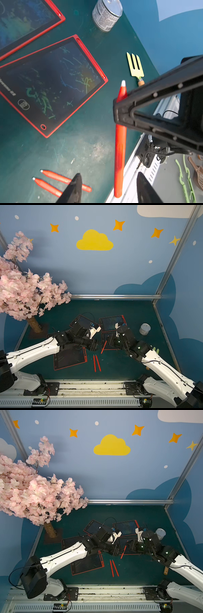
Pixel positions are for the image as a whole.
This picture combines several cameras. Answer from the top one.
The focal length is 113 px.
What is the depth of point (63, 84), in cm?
26.0
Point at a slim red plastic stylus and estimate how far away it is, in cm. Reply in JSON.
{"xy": [119, 154], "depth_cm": 10.9}
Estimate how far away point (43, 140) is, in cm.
22.1
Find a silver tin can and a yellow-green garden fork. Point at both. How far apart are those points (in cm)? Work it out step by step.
Silver tin can: pixel (106, 14), depth ≈ 31.1 cm
Yellow-green garden fork: pixel (135, 67), depth ≈ 42.2 cm
Gap in the image plane ≈ 14.3 cm
Depth gap = 42.2 - 31.1 = 11.1 cm
Distance = √(gap in the image plane² + depth gap²) = √(14.3² + 11.1²) = 18.1 cm
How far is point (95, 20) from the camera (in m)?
0.34
